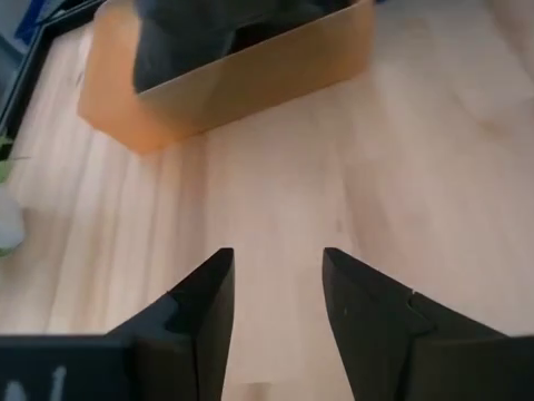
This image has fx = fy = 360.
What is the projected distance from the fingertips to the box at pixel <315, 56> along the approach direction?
approx. 21 centimetres
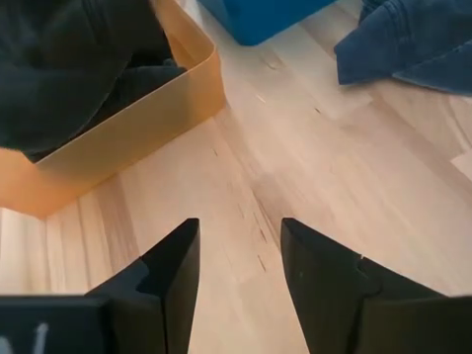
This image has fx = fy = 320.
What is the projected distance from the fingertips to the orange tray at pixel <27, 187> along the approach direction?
approx. 17 centimetres
